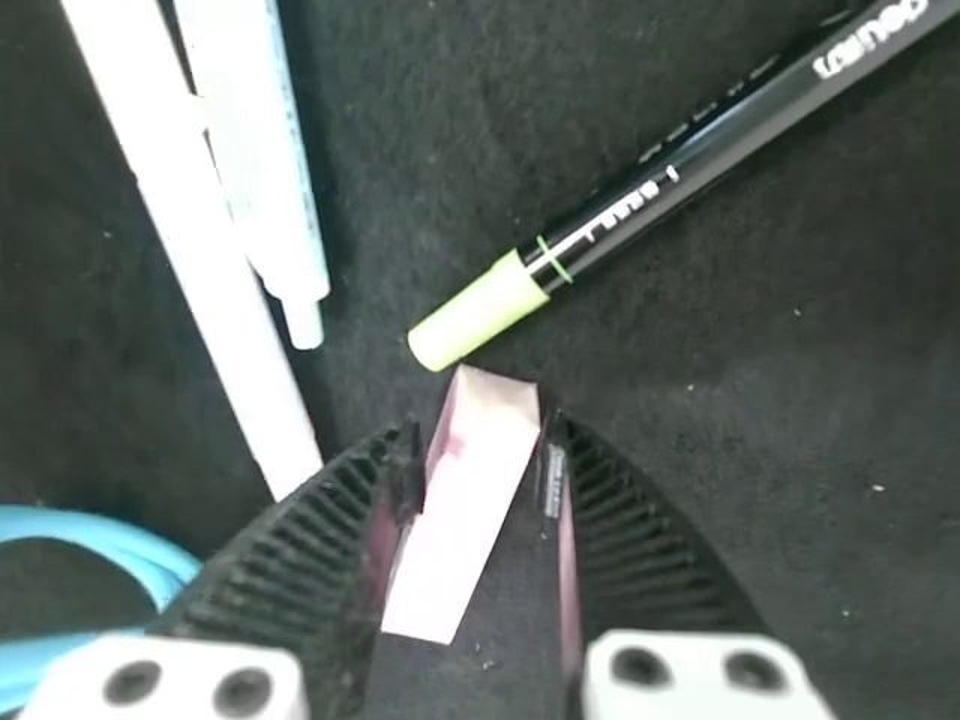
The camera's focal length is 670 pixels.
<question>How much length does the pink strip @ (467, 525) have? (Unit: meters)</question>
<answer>0.061 meters</answer>
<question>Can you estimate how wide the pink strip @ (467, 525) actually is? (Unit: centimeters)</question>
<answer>1.7 centimeters</answer>
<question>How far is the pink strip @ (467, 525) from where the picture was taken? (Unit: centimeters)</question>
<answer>13.7 centimeters</answer>
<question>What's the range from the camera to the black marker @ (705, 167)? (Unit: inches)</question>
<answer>4.4 inches</answer>
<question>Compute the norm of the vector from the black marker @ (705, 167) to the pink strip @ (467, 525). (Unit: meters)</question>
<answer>0.081 meters</answer>
